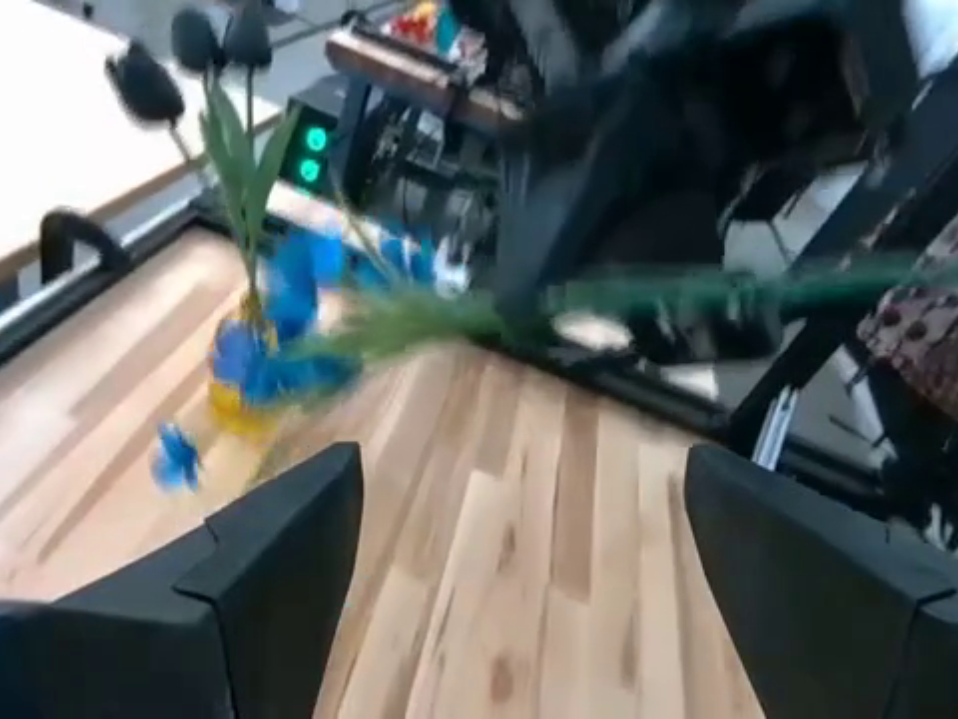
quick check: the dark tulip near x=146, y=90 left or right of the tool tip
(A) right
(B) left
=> (B)
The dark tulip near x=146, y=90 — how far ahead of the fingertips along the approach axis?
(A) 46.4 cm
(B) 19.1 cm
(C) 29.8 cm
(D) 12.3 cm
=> (C)
